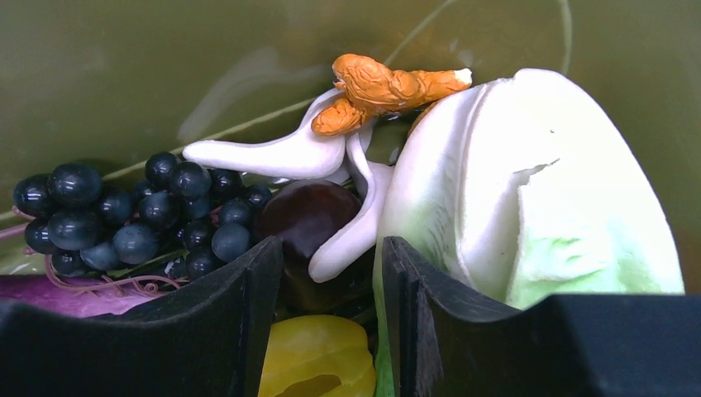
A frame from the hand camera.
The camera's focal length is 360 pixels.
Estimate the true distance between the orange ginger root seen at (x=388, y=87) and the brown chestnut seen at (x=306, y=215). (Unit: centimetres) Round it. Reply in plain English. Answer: Straight-line distance, the orange ginger root seen at (x=388, y=87) to the brown chestnut seen at (x=306, y=215): 7 centimetres.
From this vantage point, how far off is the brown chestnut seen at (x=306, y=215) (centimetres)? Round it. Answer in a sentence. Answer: The distance from the camera to the brown chestnut seen at (x=306, y=215) is 17 centimetres.
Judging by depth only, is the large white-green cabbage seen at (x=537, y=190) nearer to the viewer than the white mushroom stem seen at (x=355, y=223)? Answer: yes
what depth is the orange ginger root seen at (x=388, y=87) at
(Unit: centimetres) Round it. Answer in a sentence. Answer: From the viewpoint of this photo, the orange ginger root seen at (x=388, y=87) is 15 centimetres away.
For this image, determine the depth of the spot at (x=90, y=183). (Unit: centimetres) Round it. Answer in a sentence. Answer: In camera coordinates, the spot at (x=90, y=183) has a depth of 15 centimetres.
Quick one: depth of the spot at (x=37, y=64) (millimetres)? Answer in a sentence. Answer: From the viewpoint of this photo, the spot at (x=37, y=64) is 109 millimetres away.
